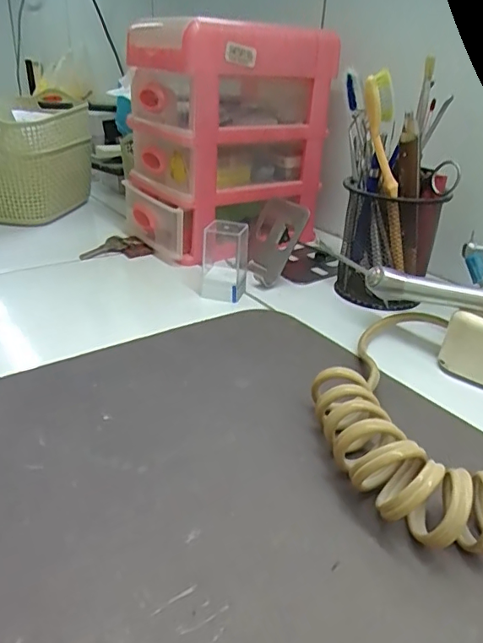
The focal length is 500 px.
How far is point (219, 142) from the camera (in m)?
0.450
